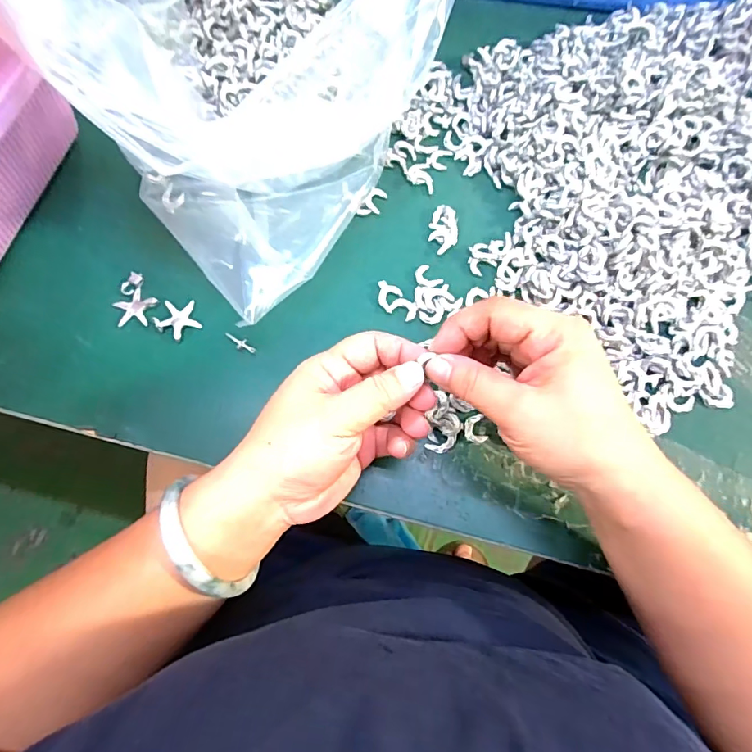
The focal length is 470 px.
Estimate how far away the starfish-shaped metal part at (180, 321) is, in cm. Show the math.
Opposite edges: (154, 325), (202, 325)
Physical span ≈ 3.2 cm
Span in the image = 202 - 154 = 48 px
Distance = focal length * physical span / span in the image = 470 * 3.2 / 48 = 31.3 cm
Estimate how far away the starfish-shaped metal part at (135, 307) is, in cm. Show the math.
Opposite edges: (112, 304), (157, 304)
Physical span ≈ 3.1 cm
Span in the image = 157 - 112 = 45 px
Distance = focal length * physical span / span in the image = 470 * 3.1 / 45 = 32.4 cm
